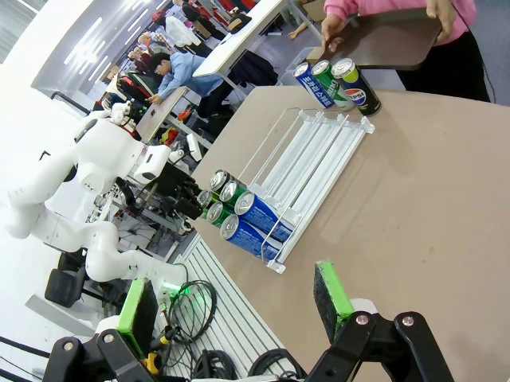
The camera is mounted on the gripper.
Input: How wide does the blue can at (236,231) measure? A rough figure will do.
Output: 48 mm.
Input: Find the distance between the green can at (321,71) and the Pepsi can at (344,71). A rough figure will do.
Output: 94 mm.
